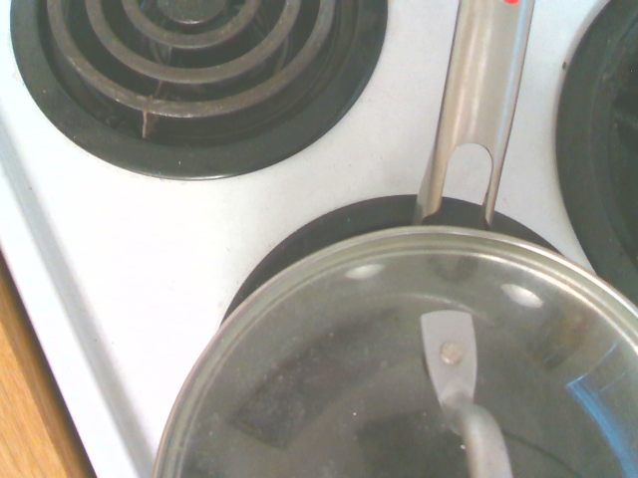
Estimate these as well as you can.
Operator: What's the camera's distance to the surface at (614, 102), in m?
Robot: 0.304
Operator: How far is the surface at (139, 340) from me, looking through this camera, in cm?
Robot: 28.1
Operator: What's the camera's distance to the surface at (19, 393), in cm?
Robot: 26.8
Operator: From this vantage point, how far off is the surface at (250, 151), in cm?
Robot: 29.7
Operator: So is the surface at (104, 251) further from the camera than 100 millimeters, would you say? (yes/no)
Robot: Yes
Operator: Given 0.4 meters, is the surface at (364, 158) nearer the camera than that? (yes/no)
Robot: Yes
